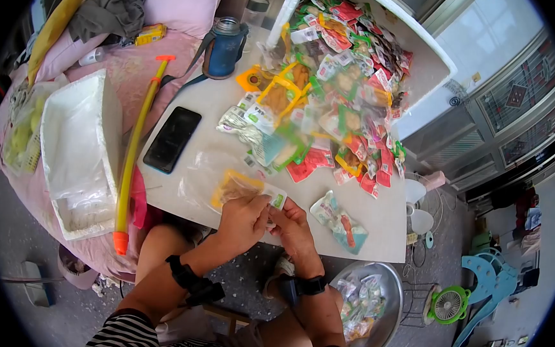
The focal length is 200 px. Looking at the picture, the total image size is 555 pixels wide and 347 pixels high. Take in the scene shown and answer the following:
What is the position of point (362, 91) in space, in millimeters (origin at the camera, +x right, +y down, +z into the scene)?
(249, -240, 500)

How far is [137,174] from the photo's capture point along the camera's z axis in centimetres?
33.8

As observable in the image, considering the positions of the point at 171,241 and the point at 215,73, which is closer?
the point at 171,241

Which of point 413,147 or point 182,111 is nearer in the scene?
point 182,111

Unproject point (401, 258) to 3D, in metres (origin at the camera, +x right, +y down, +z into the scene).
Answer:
(0.394, 0.275, 0.493)

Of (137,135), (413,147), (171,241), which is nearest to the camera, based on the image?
(171,241)

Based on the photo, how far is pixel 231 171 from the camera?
36.6 cm

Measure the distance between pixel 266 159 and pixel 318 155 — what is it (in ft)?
0.45

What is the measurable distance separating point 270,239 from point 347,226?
0.19 metres

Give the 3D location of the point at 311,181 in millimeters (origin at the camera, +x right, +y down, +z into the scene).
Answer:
(83, 20, 477)

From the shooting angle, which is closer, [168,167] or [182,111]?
[168,167]

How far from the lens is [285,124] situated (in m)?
0.48

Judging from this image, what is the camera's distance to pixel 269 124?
1.515 feet

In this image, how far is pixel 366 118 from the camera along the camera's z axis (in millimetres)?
505

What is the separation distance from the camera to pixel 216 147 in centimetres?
42.3

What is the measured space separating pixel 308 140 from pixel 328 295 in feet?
1.18

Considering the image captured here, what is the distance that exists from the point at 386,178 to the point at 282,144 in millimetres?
344

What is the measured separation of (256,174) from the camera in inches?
14.88

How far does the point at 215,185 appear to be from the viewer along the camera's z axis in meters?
0.37

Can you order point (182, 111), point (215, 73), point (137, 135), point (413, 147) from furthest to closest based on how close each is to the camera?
point (413, 147), point (215, 73), point (182, 111), point (137, 135)

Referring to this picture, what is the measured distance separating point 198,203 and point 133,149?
0.632 ft

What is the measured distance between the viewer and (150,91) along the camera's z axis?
417mm

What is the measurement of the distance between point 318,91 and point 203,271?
49.6cm
